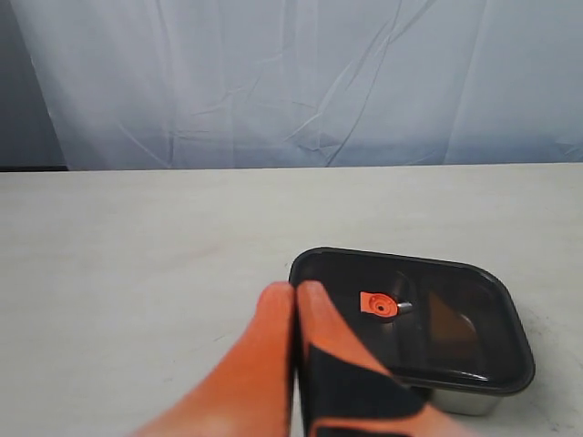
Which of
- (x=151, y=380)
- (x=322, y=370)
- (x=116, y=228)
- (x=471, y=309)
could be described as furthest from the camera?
(x=116, y=228)

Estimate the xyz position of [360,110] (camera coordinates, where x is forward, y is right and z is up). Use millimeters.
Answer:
(771, 120, 151)

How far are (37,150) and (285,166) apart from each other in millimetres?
431

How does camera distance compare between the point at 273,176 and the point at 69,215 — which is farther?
the point at 273,176

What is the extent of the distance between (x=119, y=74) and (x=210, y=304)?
0.412 meters

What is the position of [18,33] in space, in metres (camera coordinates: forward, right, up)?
(0.667, -0.400, 0.243)

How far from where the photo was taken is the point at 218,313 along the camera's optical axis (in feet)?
1.657

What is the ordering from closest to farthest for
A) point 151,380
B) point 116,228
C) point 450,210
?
point 151,380 → point 116,228 → point 450,210

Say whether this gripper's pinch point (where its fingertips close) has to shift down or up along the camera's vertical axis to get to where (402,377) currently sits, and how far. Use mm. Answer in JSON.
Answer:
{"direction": "down", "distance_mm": 119}

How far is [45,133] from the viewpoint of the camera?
2.511 ft

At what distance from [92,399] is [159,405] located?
63mm

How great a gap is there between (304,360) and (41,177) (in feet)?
2.394

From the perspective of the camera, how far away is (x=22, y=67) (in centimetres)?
69.9

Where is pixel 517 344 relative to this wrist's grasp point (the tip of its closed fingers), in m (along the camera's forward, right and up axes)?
(0.304, 0.211, -0.105)

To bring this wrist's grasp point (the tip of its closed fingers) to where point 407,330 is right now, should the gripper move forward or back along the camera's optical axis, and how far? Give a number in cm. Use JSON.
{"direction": "forward", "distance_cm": 30.0}

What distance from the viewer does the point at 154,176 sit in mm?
723

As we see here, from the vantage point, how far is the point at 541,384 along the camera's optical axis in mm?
453

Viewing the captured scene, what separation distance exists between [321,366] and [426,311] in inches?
15.68

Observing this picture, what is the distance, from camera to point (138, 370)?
44.6 cm

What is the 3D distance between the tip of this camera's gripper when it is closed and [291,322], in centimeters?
2.5

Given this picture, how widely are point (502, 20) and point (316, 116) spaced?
0.321 m

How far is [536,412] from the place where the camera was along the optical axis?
0.429 metres

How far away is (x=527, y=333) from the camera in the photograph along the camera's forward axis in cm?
50.3

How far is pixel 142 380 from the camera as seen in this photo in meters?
0.437

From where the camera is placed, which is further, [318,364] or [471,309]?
[471,309]

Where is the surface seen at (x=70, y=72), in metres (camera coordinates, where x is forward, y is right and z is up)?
(0.706, -0.343, 0.196)

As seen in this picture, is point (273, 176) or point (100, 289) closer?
point (100, 289)
